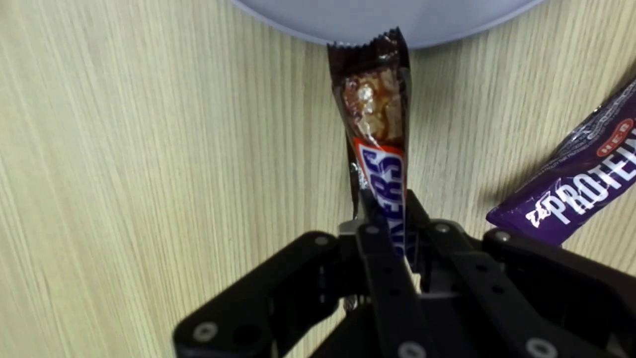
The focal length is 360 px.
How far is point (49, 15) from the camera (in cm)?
21.7
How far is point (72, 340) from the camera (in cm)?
33.0
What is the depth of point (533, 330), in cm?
7.3
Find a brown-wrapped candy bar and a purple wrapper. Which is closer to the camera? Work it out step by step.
Brown-wrapped candy bar: at (369, 68), depth ≈ 13.6 cm
Purple wrapper: at (586, 175), depth ≈ 18.5 cm
Comparison: 13.6 < 18.5
Closer: brown-wrapped candy bar
